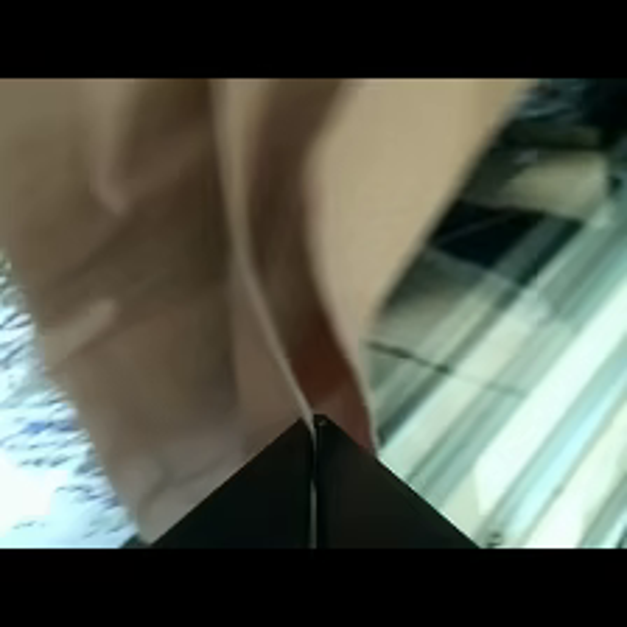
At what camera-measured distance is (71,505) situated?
0.706 feet

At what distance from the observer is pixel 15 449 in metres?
0.203

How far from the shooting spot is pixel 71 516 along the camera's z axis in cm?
21.6

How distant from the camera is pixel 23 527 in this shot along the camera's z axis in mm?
209

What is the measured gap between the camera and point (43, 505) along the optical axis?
0.691 ft

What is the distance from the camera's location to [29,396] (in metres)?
0.200

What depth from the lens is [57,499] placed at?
0.697 ft

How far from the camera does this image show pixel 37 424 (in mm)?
204

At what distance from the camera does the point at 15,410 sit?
19.9cm
